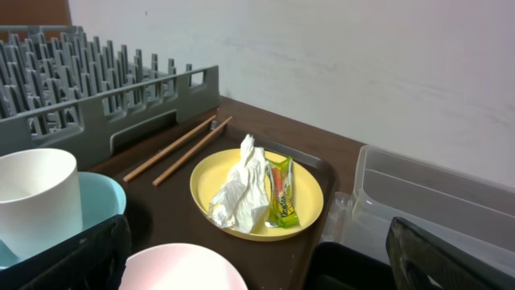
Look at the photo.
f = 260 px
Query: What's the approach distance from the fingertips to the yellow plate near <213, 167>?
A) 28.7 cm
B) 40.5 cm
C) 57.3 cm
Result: A
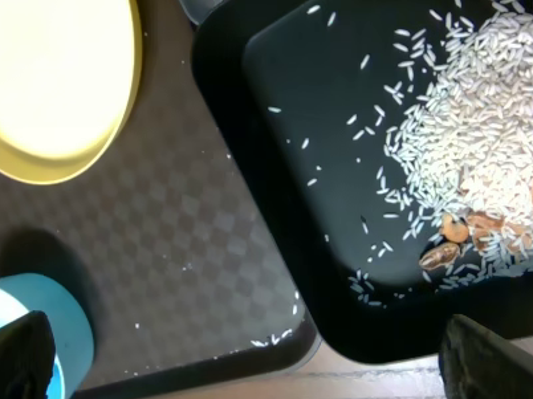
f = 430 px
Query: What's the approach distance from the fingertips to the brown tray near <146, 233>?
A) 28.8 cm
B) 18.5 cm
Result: B
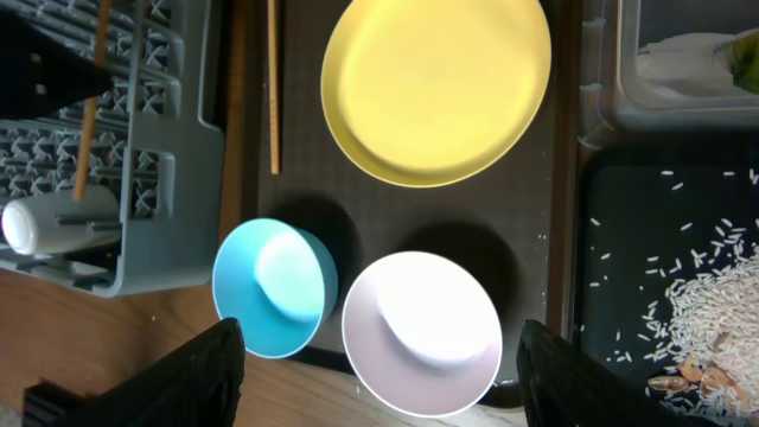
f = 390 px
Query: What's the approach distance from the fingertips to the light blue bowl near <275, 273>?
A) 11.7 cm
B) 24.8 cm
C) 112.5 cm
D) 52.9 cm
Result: B
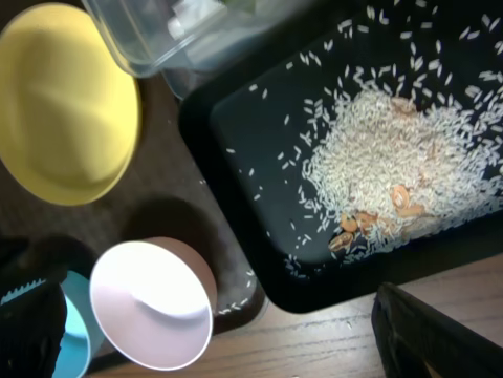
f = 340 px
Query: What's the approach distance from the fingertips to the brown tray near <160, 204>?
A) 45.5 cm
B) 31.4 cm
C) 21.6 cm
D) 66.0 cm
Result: C
